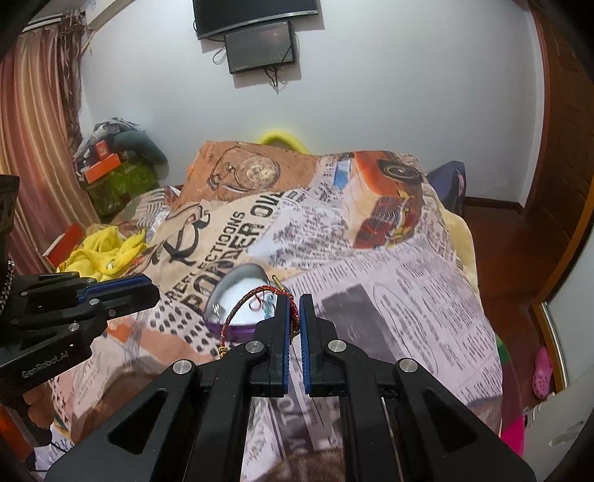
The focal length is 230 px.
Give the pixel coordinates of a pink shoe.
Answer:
(542, 371)

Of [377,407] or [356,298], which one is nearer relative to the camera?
[377,407]

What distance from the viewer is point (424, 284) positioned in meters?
0.253

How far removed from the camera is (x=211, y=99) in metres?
1.201

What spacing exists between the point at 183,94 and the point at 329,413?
171.6cm

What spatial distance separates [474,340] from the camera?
0.179m

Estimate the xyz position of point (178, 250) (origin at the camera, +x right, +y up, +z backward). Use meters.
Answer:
(-0.182, -0.009, -0.344)

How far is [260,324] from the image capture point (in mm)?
96

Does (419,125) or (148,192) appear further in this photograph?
(419,125)

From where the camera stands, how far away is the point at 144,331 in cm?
21.6

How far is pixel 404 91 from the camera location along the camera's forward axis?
0.998m

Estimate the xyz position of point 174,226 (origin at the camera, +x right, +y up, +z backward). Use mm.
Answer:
(-311, 51, -564)

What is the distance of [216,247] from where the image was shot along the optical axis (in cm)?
36.5

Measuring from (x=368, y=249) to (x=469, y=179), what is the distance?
61.50 inches

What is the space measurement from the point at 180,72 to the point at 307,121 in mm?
942

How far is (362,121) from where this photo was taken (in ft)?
3.889

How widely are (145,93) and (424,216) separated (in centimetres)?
185.2

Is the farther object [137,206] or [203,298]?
[137,206]
